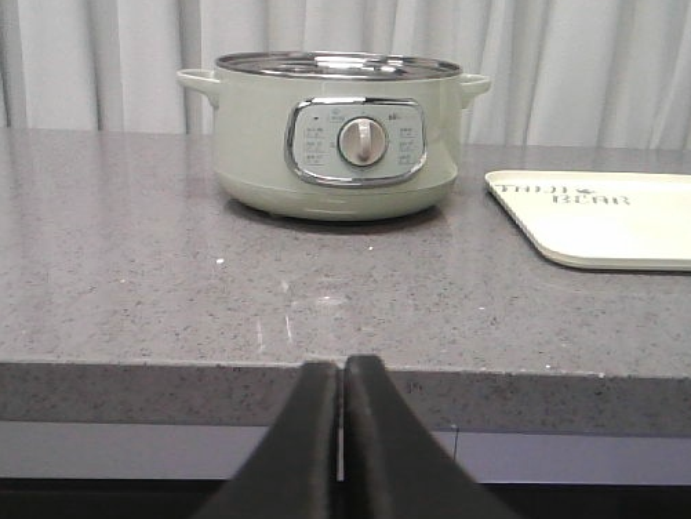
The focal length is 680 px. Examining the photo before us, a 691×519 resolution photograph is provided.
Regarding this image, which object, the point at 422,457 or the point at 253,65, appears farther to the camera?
the point at 253,65

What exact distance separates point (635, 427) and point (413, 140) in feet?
0.925

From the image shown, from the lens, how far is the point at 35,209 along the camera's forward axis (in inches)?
24.96

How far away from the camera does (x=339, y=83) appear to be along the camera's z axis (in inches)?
21.54

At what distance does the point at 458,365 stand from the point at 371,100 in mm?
249

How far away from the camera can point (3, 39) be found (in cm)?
95.5

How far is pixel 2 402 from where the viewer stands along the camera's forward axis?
1.305 feet

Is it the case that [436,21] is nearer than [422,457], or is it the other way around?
[422,457]

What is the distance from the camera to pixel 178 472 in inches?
16.72

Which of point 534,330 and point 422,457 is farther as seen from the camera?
point 534,330

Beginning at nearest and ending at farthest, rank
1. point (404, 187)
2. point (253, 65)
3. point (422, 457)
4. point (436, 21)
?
1. point (422, 457)
2. point (404, 187)
3. point (253, 65)
4. point (436, 21)

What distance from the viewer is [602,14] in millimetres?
924

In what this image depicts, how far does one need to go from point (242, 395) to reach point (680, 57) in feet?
2.763

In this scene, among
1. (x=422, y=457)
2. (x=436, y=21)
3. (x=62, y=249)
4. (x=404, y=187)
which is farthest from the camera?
(x=436, y=21)

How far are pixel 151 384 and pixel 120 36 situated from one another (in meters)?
0.684

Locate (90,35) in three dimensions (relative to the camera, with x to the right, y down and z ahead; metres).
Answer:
(-0.357, -0.314, 0.946)

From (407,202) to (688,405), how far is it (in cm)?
28.0

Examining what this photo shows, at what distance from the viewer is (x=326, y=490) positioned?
7.9 cm

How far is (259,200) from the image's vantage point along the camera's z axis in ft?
1.985

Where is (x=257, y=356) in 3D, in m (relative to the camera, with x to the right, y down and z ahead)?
(-0.051, 0.057, 0.400)

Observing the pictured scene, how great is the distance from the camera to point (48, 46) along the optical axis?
938 mm

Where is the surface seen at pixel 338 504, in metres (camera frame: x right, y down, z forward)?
(-0.001, 0.039, 0.111)

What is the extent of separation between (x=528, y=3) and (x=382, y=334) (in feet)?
2.243
